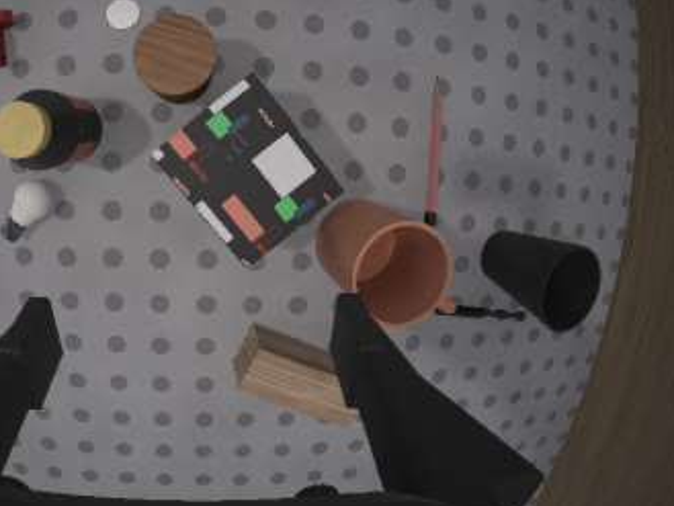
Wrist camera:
(1) What distance separates the box seen at (248, 171) from the camera in meters?
Solution: 0.243
(2) farther from camera: the coin seen at (123, 13) or the point at (535, 222)?
Solution: point at (535, 222)
(3) Compare the depth of the block seen at (289, 375) and the bulb seen at (27, 207). Which is farther?
Solution: block
